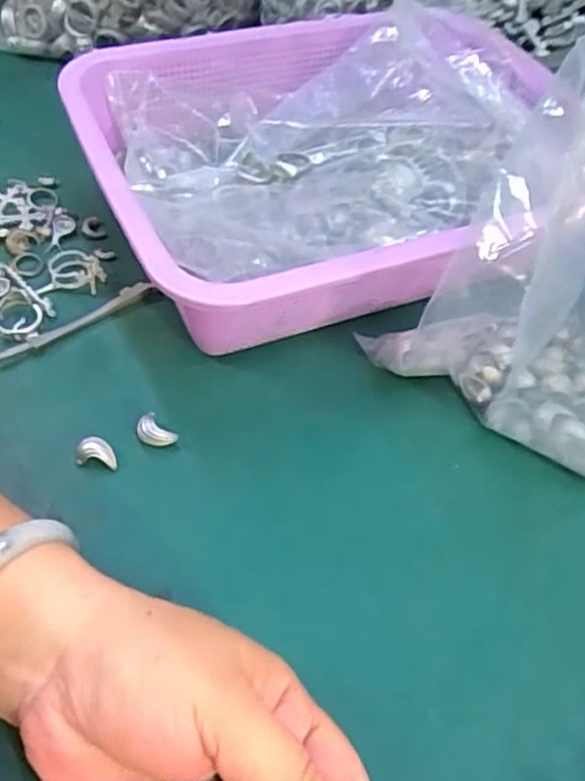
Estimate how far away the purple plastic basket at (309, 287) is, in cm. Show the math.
Edge pixels: (85, 161), (550, 83)
Physical size ~ 28.6 cm
Size in pixels = sqrt((550 - 85)**2 + (161 - 83)**2) = 471 px
Focal length ~ 700 px
Distance from the camera = focal length * physical size / size in pixels = 700 * 28.6 / 471 = 42.5 cm
